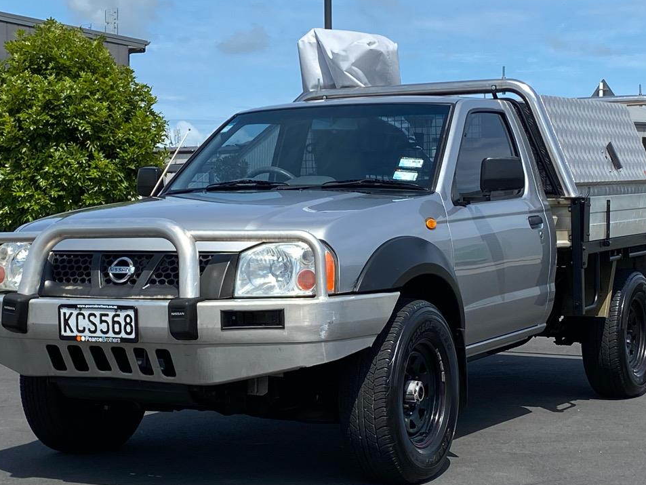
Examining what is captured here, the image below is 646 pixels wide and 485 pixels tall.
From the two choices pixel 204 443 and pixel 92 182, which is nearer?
pixel 204 443

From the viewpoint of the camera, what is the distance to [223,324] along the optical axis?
4.95 m

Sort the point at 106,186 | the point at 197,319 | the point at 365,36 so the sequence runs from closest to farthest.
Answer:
the point at 197,319 → the point at 365,36 → the point at 106,186

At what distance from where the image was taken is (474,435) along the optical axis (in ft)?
22.7

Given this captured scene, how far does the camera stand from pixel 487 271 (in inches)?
255

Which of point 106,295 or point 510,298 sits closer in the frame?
point 106,295

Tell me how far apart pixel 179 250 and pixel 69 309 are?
62 centimetres

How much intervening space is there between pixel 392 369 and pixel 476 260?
127 cm

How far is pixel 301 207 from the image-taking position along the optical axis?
5.49 meters

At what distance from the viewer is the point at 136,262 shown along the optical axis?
524cm

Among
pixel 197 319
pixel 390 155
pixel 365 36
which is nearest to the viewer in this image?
pixel 197 319

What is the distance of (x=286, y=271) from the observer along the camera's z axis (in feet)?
16.6

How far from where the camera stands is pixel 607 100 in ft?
31.6

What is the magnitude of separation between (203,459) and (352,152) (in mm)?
1896

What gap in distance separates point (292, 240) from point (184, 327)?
606mm

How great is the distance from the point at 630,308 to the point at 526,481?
120 inches

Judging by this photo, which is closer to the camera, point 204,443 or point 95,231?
point 95,231

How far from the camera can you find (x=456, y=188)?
6.38 metres

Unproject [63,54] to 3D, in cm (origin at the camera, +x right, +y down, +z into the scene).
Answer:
(-421, -304, 1862)

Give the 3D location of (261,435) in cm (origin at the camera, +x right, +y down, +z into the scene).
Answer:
(-37, 118, 698)

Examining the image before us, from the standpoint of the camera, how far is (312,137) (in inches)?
263

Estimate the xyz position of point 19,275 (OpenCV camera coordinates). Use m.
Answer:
(-1.50, 0.16, 5.68)

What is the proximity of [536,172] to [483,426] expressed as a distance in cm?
165
